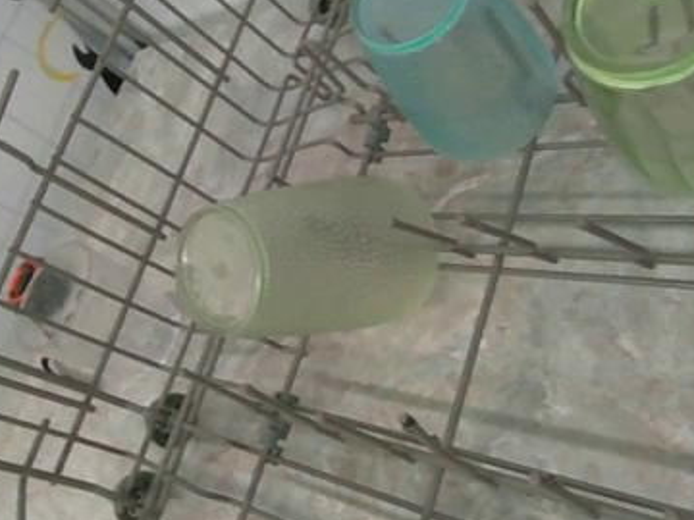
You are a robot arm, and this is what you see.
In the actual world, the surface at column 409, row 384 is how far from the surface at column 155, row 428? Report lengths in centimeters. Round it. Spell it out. Nineteen centimetres.
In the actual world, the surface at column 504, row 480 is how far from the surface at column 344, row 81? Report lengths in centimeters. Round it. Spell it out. Thirty-four centimetres.
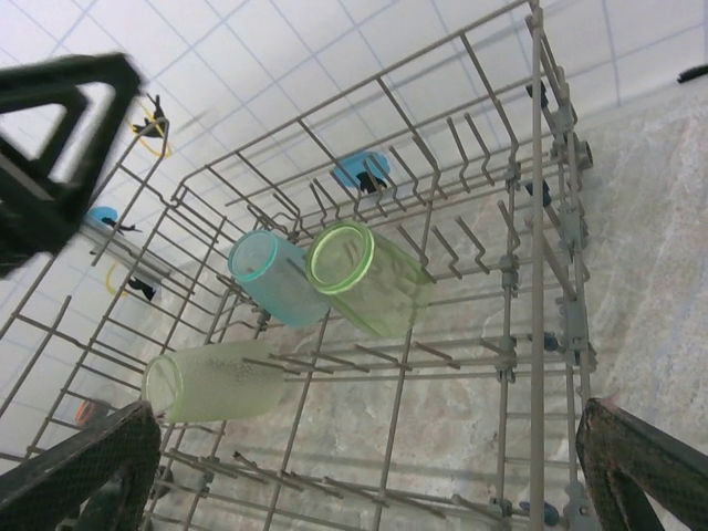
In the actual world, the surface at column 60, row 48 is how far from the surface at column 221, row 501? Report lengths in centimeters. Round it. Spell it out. Fifty-eight centimetres.
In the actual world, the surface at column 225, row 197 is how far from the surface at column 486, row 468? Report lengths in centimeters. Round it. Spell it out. Fifty-seven centimetres.
